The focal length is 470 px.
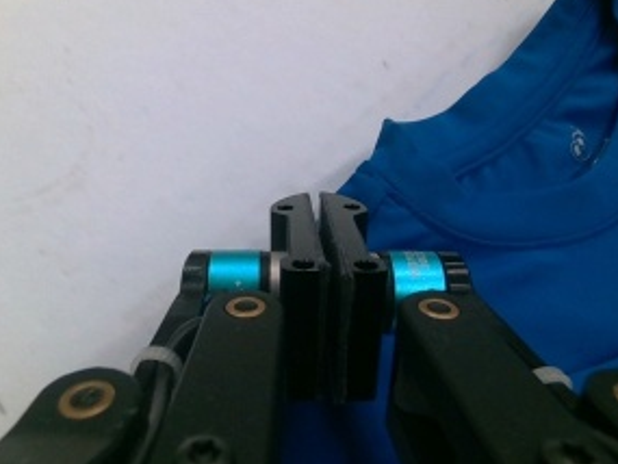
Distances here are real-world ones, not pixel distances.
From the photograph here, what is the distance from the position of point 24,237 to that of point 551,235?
6.28 inches

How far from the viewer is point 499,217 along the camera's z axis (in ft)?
0.486

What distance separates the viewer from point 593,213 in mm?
156

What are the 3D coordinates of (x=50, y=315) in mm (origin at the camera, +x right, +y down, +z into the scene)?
(-72, 23, 127)

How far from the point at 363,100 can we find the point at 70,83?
0.364 feet

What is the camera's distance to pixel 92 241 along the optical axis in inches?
5.48

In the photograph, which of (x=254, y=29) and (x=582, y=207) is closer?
(x=582, y=207)

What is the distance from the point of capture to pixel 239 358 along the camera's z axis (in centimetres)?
6.3

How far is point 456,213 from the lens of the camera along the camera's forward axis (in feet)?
0.477

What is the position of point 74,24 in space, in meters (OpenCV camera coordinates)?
(-0.097, -0.086, 0.187)

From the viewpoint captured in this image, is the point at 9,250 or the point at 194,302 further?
the point at 9,250

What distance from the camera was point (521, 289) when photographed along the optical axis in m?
0.131

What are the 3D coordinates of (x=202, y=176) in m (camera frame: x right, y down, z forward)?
(-0.036, -0.018, 0.155)

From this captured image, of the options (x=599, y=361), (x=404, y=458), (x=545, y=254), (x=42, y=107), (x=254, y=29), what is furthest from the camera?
(x=254, y=29)

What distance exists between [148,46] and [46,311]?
11.3cm

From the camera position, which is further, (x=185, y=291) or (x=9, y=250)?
(x=9, y=250)

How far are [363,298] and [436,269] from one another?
0.054 feet

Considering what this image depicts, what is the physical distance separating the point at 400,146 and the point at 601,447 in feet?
0.377

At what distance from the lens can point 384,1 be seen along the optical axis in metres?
0.212

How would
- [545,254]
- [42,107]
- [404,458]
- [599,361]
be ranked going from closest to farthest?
[404,458], [599,361], [545,254], [42,107]

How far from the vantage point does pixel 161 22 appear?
0.192m

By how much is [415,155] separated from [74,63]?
5.25 inches

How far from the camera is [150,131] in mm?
163
